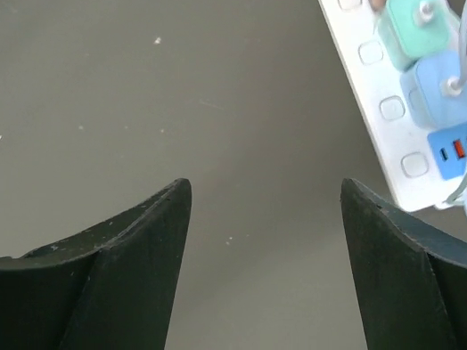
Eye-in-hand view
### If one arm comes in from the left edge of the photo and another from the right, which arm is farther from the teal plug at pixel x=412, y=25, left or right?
Left.

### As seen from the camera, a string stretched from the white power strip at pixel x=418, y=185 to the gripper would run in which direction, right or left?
Left.

